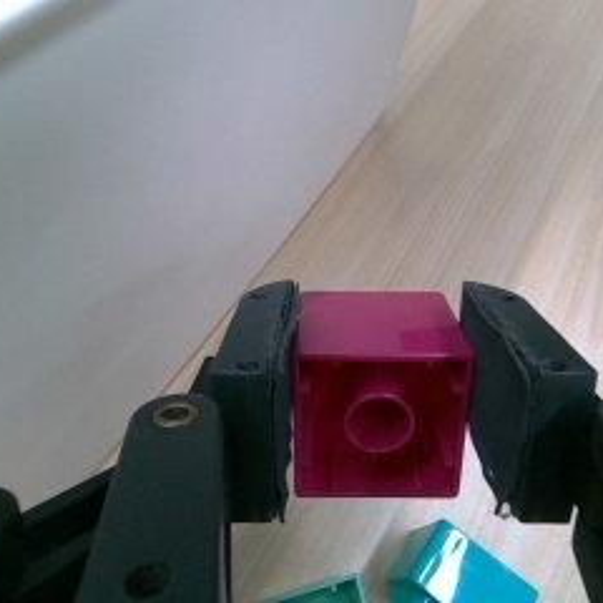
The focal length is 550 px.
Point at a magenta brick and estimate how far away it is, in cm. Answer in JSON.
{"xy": [383, 358], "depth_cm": 8.7}
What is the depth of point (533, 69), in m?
0.30
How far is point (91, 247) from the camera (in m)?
0.10
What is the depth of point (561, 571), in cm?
17.8
